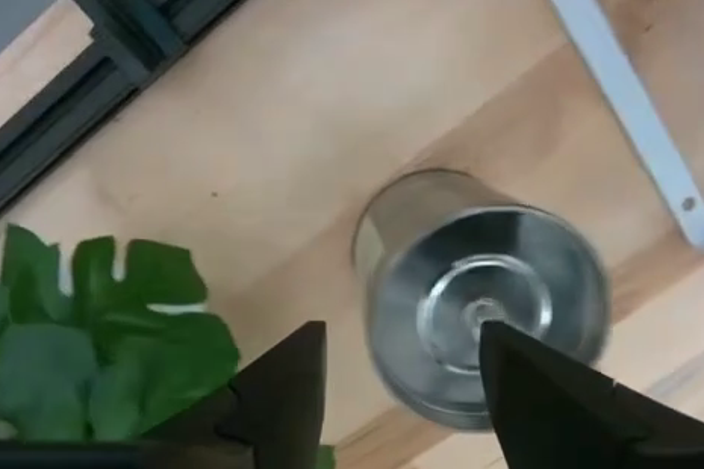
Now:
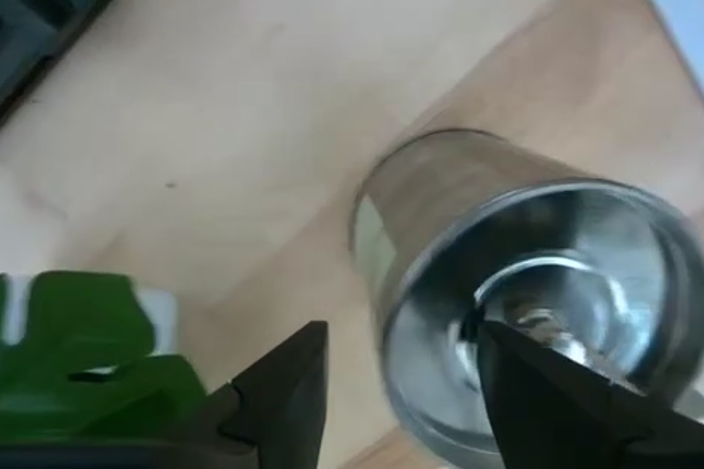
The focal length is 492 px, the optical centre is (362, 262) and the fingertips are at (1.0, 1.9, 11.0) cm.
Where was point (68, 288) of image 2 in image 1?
[152, 251]
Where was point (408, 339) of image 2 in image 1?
[389, 311]
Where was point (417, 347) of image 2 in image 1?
[395, 318]
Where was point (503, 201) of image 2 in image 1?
[461, 214]
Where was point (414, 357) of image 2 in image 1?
[393, 327]
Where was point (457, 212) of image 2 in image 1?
[432, 224]
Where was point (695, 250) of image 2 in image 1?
[598, 264]
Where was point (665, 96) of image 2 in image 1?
[609, 157]
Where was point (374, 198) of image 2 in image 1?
[372, 217]
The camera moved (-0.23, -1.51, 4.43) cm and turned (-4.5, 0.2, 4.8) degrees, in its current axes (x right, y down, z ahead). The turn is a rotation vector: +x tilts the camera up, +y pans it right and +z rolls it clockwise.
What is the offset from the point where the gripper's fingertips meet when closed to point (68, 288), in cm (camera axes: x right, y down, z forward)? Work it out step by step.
Same point in image 1: (152, 251)
Lens distortion: small
Without the rotation = (152, 251) rotated by (4.5, -0.2, -4.8) degrees = (147, 230)
Shift in x = 147 - 68 = 79 px
Pixels from centre = 147 - 362 = -215 px
Depth = (focal length * move right - pixels from centre * move ahead) / shift = (492 * (-0.23) - (-215) * 4.43) / 79 = (-113.16 - (-952.45)) / 79 = 839.29 / 79 = 10.6 cm
Right of the camera = (x - centre x) * depth / focal length = (68 - 362) * 10.6 / 492 = -6.3 cm
Down from the camera = (y - centre y) * depth / focal length = (288 - 262) * 10.6 / 492 = 0.6 cm
Offset = (right, down, depth) - fingertips = (-6.3, 0.6, 10.6) - (1.0, 1.9, 11.0) = (-7.3, -1.3, -0.4) cm
If I closed now, would that point be between the fingertips? no
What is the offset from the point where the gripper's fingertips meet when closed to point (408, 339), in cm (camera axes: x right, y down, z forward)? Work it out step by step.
Same point in image 1: (389, 311)
Lens distortion: small
Without the rotation = (389, 311) rotated by (4.5, -0.2, -4.8) degrees = (390, 270)
Shift in y = 270 - 339 = -69 px
Pixels from centre = 270 - 262 = 8 px
Depth = (focal length * move down - pixels from centre * move ahead) / shift = (492 * (-1.51) - 8 * 4.43) / (-69) = (-742.92 - 35.44) / (-69) = -778.36 / (-69) = 11.3 cm
Right of the camera = (x - centre x) * depth / focal length = (408 - 362) * 11.3 / 492 = 1.1 cm
Down from the camera = (y - centre y) * depth / focal length = (339 - 262) * 11.3 / 492 = 1.8 cm
Offset = (right, down, depth) - fingertips = (1.1, 1.8, 11.3) - (1.0, 1.9, 11.0) = (0.1, -0.1, 0.3) cm
If I closed now, would that point be between the fingertips? yes
